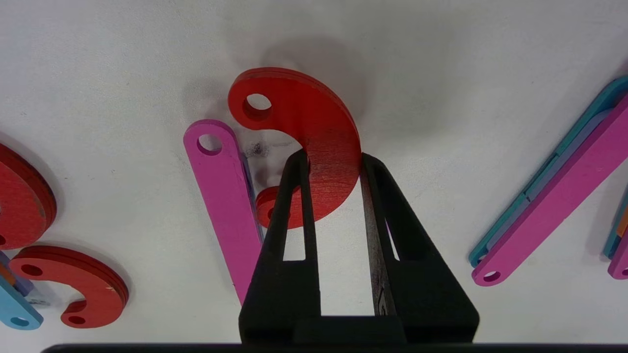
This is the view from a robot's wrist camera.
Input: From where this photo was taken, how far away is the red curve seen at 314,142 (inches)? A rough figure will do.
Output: around 5 inches
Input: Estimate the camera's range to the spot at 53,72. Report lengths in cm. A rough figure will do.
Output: around 11 centimetres
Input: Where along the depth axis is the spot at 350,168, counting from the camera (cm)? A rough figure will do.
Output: around 12 centimetres
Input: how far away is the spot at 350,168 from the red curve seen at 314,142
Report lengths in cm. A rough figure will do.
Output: around 2 centimetres
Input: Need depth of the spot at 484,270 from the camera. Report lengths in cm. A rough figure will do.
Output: around 17 centimetres
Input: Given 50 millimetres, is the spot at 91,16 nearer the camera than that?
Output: no
